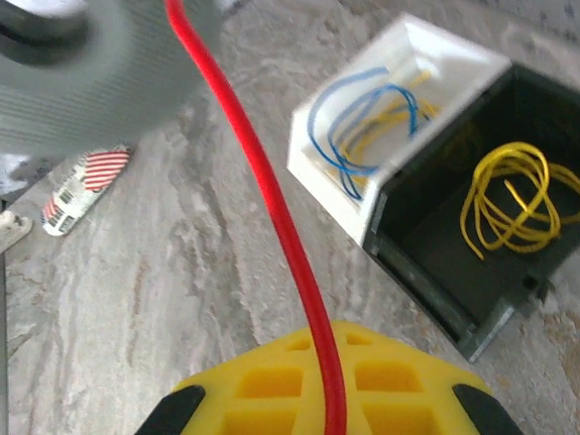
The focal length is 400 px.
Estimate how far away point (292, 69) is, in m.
0.525
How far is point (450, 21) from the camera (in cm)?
44.9
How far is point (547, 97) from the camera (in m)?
0.278
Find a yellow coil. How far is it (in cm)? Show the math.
Position in the image: (514, 157)
Endpoints: (472, 249), (556, 165)
Size in the image = √((556 - 472)² + (249 - 165)²) = 119 px
Physical size ≈ 9.3 cm
Distance from the camera = focal length × physical size / size in the image = 400 × 9.3 / 119 = 31.3 cm
